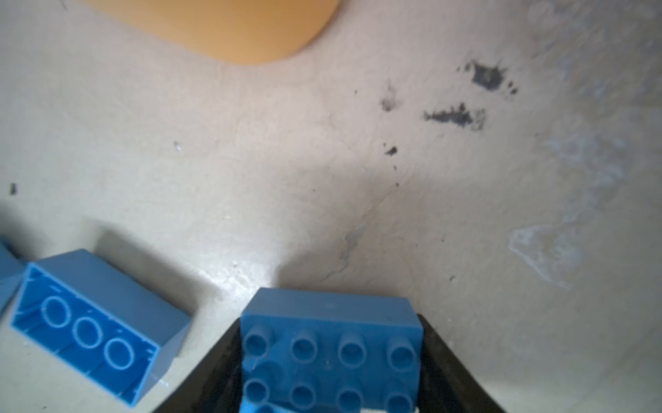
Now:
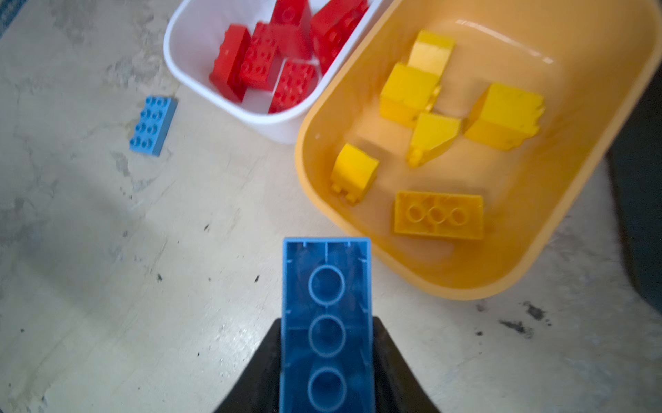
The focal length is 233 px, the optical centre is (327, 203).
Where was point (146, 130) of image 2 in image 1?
out of view
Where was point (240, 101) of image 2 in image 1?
out of view
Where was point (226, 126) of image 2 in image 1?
out of view
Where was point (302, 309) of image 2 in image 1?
moved
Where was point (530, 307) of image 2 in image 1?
[477, 70]
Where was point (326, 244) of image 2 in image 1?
moved
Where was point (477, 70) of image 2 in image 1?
out of view
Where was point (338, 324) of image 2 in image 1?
moved
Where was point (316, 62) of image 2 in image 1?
out of view
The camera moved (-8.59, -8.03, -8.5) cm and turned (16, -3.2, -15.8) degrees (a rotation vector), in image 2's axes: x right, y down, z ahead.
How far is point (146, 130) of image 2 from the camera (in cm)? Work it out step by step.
In image 1: out of view, so can't triangulate
Depth by eye ~ 25.9 cm
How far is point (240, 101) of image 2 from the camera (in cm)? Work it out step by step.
In image 1: out of view, so can't triangulate
Depth by eye ~ 25.3 cm
